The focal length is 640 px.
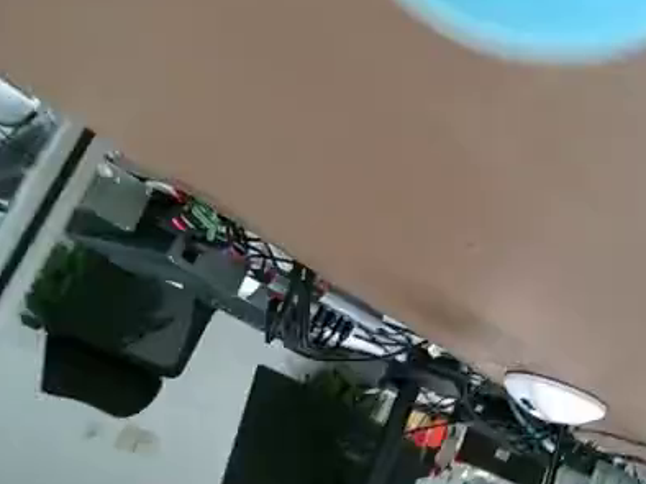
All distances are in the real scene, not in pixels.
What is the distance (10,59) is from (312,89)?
278 millimetres

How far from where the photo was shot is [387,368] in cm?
97.5

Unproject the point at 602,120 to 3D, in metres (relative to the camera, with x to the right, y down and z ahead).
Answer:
(0.125, -0.055, 0.278)

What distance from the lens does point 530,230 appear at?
407 mm

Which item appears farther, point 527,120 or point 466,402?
point 466,402

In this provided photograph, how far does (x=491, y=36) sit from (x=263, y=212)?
0.415m

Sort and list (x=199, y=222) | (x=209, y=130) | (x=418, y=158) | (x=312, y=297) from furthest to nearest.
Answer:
(x=312, y=297)
(x=199, y=222)
(x=209, y=130)
(x=418, y=158)

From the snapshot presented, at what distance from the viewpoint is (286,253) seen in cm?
70.9

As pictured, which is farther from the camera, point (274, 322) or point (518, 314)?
point (274, 322)

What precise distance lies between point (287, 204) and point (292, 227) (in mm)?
55

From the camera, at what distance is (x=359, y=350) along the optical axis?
2.910 feet

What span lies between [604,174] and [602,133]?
0.116ft

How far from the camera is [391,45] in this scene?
0.300 metres

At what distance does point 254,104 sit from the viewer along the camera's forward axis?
0.414 metres

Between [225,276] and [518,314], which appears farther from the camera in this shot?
[225,276]

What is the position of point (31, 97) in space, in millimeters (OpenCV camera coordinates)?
(-242, -119, 581)

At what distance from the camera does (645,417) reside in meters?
0.724

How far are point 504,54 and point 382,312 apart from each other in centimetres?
53.7

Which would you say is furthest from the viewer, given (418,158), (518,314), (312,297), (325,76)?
(312,297)

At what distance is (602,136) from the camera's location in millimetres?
288

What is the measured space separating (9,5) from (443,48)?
0.975 feet

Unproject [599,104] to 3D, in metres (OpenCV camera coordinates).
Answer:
(0.120, -0.060, 0.270)

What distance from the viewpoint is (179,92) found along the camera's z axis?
0.445 meters
